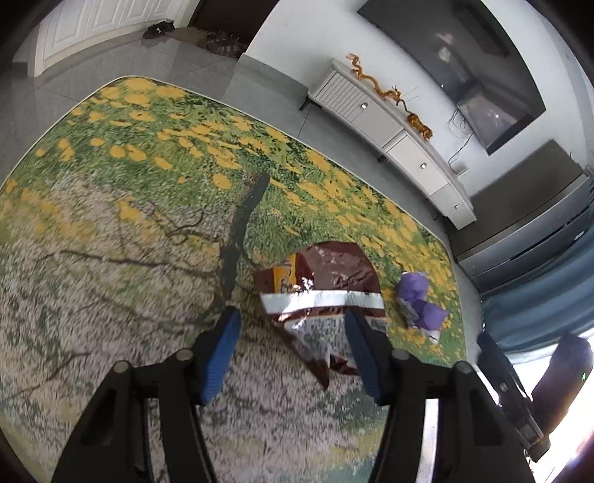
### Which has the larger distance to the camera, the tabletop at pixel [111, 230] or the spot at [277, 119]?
The spot at [277, 119].

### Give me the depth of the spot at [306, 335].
Approximately 120 mm.

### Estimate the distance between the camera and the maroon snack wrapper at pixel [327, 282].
Approximately 131 mm.

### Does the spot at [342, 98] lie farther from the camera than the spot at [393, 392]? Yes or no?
Yes.

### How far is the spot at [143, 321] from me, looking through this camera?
Approximately 97 mm.

